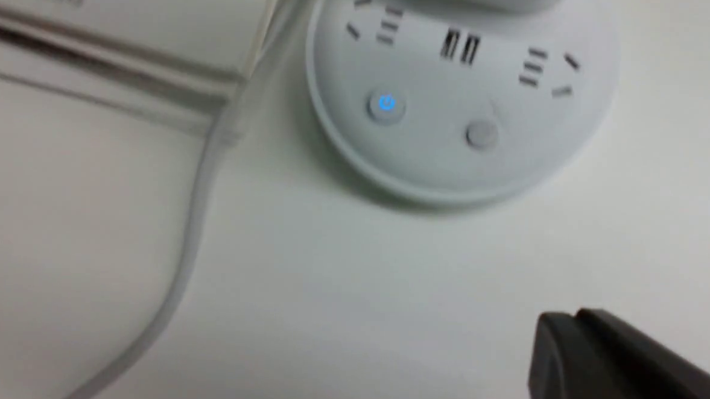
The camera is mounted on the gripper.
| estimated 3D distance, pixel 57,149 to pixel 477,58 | 208 mm. |
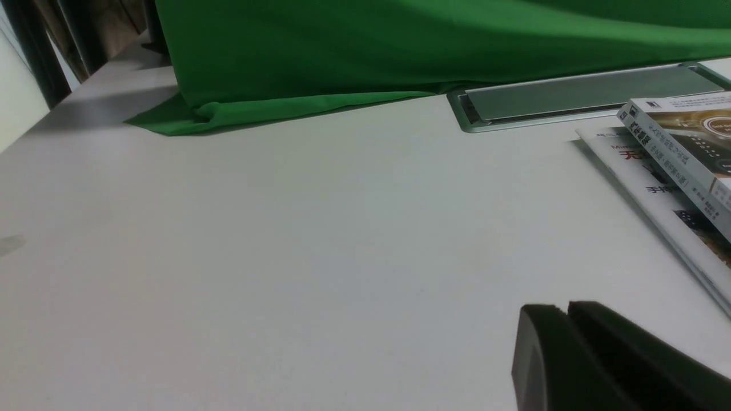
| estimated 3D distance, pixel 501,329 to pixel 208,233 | 254 mm. |
